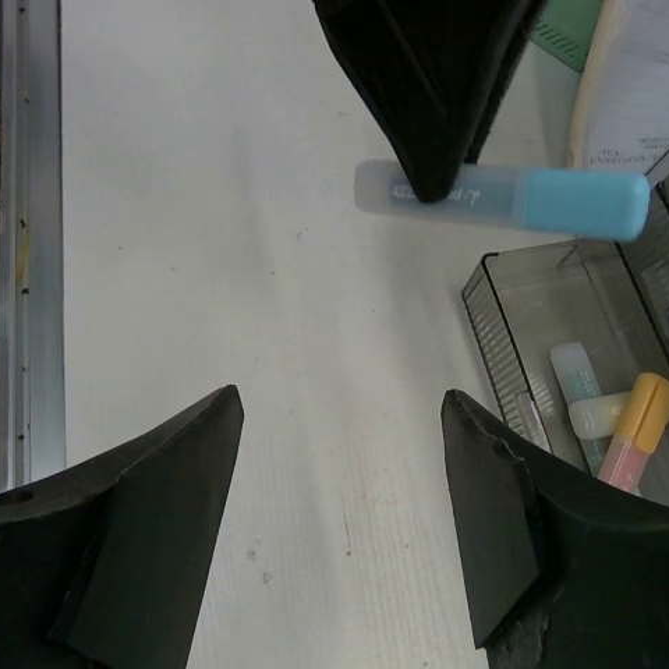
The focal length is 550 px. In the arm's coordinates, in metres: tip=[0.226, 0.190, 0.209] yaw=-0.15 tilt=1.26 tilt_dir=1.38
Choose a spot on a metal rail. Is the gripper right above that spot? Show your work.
Metal rail: at (22, 237)
Going straight down, the gripper lands at: (308, 485)
Gap right in the image ≈ -0.199 m
Gap up in the image ≈ 0.158 m
Image right, in the arm's axes = (cos(yaw), sin(yaw)) = (cos(-0.15), sin(-0.15)) = (0.989, -0.149)
Image up, in the arm's axes = (-sin(yaw), cos(yaw)) = (0.149, 0.989)
Move = gap right × image right + gap up × image up = -0.199 × (0.989, -0.149) + 0.158 × (0.149, 0.989) = (-0.173, 0.186) m
Target = tip + move = (0.226, 0.190) + (-0.173, 0.186) = (0.053, 0.376) m
Length of the move = √((-0.173)² + 0.186²) = 0.254 m
Lined up (within 0.02 m)? 0.254 ≥ 0.02, so no
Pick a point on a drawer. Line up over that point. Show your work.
Drawer: at (531, 314)
Going straight down, the gripper lands at: (308, 485)
Gap right in the image ≈ 0.150 m
Gap up in the image ≈ 0.120 m
Image right, in the arm's axes = (cos(yaw), sin(yaw)) = (cos(-0.15), sin(-0.15)) = (0.989, -0.149)
Image up, in the arm's axes = (-sin(yaw), cos(yaw)) = (0.149, 0.989)
Move = gap right × image right + gap up × image up = 0.150 × (0.989, -0.149) + 0.120 × (0.149, 0.989) = (0.166, 0.096) m
Target = tip + move = (0.226, 0.190) + (0.166, 0.096) = (0.392, 0.286) m
Length of the move = √(0.166² + 0.096²) = 0.192 m
Lined up to begin with (within 0.02 m)? 0.192 ≥ 0.02, so no
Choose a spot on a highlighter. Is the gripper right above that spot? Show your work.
Highlighter: at (531, 200)
Going straight down, the gripper lands at: (308, 485)
Gap right in the image ≈ 0.071 m
Gap up in the image ≈ 0.086 m
Image right, in the arm's axes = (cos(yaw), sin(yaw)) = (cos(-0.15), sin(-0.15)) = (0.989, -0.149)
Image up, in the arm's axes = (-sin(yaw), cos(yaw)) = (0.149, 0.989)
Move = gap right × image right + gap up × image up = 0.071 × (0.989, -0.149) + 0.086 × (0.149, 0.989) = (0.083, 0.074) m
Target = tip + move = (0.226, 0.190) + (0.083, 0.074) = (0.309, 0.264) m
Length of the move = √(0.083² + 0.074²) = 0.111 m
Lined up (within 0.02 m)? 0.111 ≥ 0.02, so no
